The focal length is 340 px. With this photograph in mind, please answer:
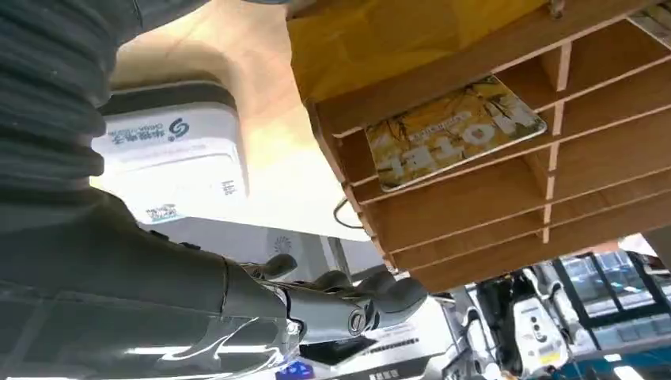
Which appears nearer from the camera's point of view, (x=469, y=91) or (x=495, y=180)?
(x=469, y=91)

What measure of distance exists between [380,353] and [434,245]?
8.135 metres

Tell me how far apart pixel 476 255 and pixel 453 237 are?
3.4 cm

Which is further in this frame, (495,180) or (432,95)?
(495,180)

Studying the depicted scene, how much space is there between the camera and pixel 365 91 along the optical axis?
14.1 centimetres

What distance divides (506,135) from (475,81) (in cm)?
3.5

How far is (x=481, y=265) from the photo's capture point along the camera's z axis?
252 mm

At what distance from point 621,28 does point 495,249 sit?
15.5 centimetres

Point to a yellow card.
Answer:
(456, 131)

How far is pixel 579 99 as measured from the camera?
0.159m

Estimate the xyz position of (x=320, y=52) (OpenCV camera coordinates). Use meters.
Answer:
(-0.007, -0.060, 0.147)

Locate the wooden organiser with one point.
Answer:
[506,213]

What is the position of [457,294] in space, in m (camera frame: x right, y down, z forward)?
(0.708, 0.592, 1.986)

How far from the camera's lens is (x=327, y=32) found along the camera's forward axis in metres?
0.147

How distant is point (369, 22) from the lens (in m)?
0.144

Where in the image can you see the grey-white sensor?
(171, 150)

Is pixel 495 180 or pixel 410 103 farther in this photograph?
pixel 495 180

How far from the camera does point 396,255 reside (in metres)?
0.243

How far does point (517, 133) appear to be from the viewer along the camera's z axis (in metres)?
0.103

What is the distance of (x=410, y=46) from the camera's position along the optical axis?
0.139m
